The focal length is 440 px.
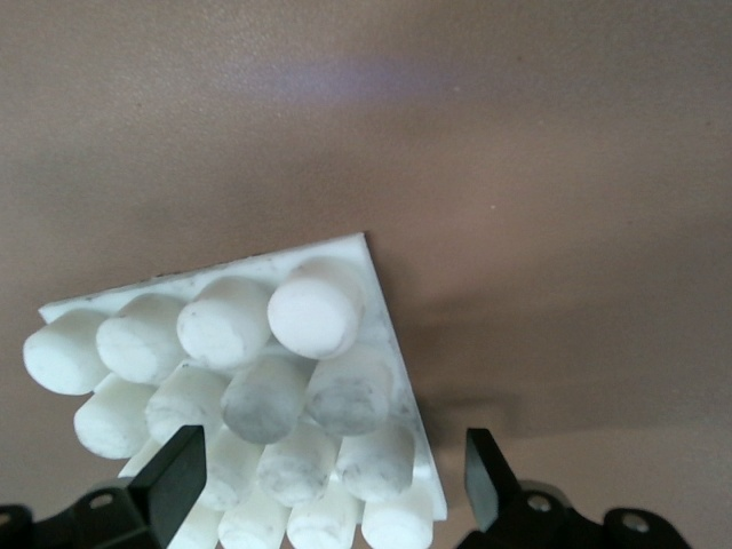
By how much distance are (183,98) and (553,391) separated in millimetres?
149

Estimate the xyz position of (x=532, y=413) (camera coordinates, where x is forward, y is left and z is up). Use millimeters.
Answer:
(157, -58, -49)

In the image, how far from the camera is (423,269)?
138 mm

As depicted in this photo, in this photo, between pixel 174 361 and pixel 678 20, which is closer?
pixel 678 20

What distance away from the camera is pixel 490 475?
0.389ft

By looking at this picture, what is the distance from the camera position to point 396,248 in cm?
13.7

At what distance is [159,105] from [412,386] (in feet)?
0.400

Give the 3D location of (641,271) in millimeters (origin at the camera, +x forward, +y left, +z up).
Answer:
(128, -80, 1)

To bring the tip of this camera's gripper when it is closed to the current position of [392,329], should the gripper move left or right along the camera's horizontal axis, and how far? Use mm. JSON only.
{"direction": "right", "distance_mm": 19}

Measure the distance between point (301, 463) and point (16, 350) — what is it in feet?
0.426

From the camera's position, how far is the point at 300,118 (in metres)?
0.123

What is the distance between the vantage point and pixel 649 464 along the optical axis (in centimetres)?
15.9

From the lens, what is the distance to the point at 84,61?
125 millimetres

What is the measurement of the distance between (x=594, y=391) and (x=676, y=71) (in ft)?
0.323

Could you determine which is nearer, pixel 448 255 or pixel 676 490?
pixel 448 255

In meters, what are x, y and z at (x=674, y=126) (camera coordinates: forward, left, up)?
(0.111, -0.077, 0.038)

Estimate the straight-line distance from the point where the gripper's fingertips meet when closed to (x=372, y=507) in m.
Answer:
0.031

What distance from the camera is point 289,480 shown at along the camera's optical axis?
0.520 feet

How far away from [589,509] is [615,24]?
0.170 metres

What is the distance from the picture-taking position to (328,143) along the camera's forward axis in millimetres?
125

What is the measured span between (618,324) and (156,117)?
153 mm

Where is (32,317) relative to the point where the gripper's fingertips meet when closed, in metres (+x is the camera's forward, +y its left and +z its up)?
(0.009, 0.122, 0.044)

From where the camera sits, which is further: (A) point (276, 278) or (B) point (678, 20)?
(A) point (276, 278)

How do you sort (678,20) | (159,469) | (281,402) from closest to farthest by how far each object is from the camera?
1. (678,20)
2. (159,469)
3. (281,402)

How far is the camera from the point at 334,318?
12.2 cm

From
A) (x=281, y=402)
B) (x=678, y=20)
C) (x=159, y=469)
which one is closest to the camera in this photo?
(x=678, y=20)

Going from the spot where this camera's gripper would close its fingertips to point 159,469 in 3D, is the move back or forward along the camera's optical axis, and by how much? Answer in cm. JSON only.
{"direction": "back", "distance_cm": 4.2}
